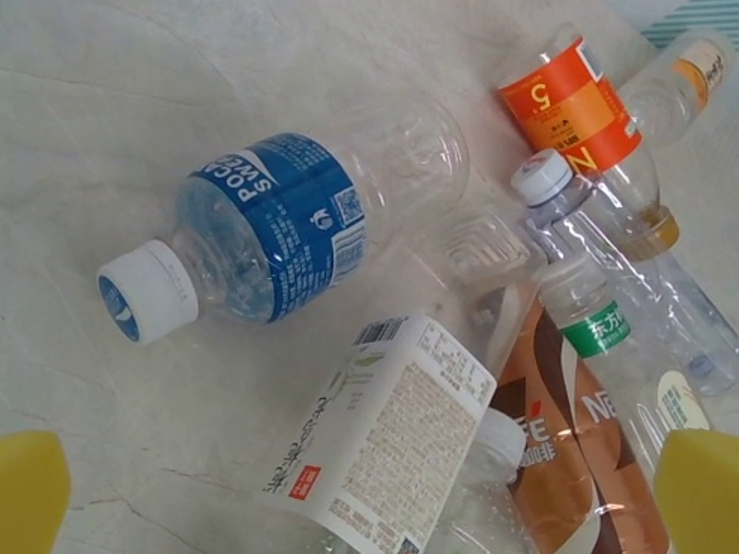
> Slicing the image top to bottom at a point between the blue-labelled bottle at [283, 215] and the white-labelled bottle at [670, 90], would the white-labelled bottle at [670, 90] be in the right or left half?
Right.
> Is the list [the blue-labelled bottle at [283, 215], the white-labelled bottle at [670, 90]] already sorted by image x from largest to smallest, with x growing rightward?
No.
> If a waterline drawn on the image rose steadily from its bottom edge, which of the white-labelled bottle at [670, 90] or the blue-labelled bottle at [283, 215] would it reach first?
The blue-labelled bottle.
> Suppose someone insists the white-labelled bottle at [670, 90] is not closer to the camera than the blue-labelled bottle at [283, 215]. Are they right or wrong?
Right.
